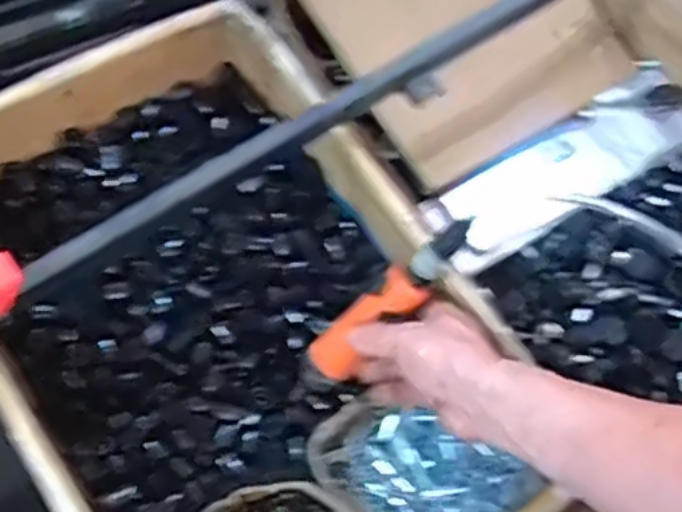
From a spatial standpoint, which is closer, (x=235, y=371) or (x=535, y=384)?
(x=535, y=384)

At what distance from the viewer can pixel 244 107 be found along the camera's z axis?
873 millimetres

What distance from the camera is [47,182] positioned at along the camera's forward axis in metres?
0.80

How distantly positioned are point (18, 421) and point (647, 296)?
21.09 inches

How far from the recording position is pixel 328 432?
29.18 inches

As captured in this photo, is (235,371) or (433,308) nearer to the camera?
(433,308)

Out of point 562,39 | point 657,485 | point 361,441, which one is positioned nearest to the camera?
point 657,485

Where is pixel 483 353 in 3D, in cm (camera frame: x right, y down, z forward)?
(10.1, 6.9, 64.1)

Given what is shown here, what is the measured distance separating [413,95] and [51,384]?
15.57 inches

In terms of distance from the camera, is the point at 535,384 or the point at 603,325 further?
the point at 603,325

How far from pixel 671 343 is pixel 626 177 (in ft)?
0.63

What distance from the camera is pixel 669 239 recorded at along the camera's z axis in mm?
590

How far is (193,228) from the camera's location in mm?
811

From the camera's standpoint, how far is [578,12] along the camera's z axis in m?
0.91

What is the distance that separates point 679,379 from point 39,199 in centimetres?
58.4

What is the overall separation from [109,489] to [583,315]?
0.43 m

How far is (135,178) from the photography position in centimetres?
82.8

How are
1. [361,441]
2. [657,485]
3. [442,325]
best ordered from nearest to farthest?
[657,485] → [442,325] → [361,441]

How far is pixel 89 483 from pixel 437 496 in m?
0.29

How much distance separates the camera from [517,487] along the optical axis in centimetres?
75.5

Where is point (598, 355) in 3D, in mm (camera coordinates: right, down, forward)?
(222, 86, 777)

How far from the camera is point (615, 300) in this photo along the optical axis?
782 mm

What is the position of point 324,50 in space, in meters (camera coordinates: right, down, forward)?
(-0.016, -0.201, 0.873)
